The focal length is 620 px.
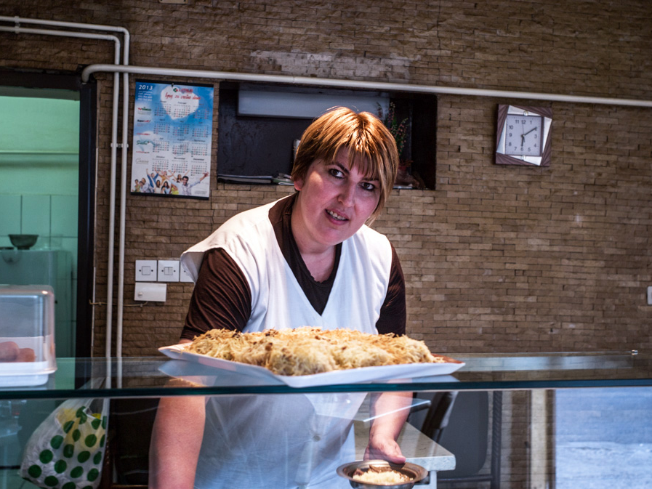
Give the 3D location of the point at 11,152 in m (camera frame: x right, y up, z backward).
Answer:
(-2.68, 0.79, -5.23)

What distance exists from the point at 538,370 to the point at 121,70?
10.3 ft

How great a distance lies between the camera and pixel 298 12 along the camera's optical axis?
3804 millimetres

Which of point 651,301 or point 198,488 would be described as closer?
point 198,488

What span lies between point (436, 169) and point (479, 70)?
0.71 meters

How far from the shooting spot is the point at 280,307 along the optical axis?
1.53 metres

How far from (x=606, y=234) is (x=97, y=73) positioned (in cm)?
338

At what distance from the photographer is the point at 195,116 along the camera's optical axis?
3.70 m

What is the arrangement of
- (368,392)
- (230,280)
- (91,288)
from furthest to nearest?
(91,288), (230,280), (368,392)

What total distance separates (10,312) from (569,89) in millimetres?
3915

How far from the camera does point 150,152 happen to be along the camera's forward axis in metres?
3.66

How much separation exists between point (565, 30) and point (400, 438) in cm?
375

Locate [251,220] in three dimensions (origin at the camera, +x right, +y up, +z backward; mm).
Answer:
(-197, 63, -1628)

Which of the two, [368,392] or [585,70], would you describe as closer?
[368,392]

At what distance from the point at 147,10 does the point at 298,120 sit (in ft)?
3.70

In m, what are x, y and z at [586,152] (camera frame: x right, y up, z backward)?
(1.73, 0.61, -4.14)

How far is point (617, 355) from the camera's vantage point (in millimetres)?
1343

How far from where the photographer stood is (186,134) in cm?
370

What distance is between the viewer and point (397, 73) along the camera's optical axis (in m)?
3.92

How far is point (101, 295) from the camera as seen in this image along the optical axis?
3.63m

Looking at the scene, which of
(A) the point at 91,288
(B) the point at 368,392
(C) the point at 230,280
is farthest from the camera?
(A) the point at 91,288

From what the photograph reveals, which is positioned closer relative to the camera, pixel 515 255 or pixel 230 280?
pixel 230 280

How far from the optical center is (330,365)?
95cm
